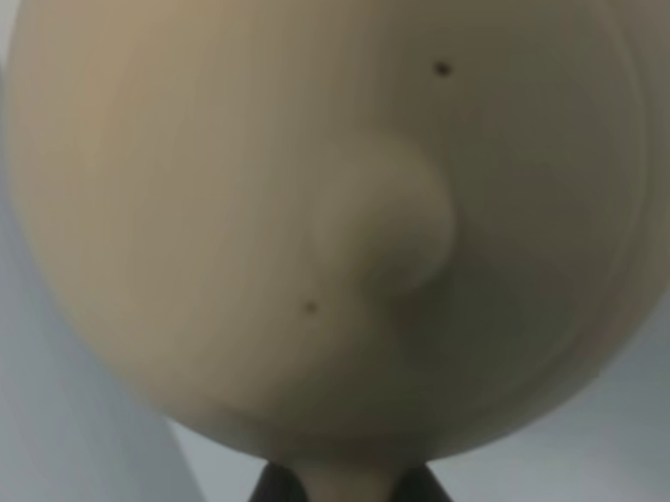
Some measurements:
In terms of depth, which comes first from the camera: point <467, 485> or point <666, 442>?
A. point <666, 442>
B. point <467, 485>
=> A. point <666, 442>
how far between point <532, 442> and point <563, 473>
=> 1.1 centimeters
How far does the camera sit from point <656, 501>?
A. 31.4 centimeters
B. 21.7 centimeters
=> B. 21.7 centimeters
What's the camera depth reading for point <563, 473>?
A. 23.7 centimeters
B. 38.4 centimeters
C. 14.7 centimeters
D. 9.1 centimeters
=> A. 23.7 centimeters
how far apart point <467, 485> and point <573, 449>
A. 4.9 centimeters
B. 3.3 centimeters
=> A. 4.9 centimeters
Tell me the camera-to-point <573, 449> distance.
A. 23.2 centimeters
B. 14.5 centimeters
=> A. 23.2 centimeters
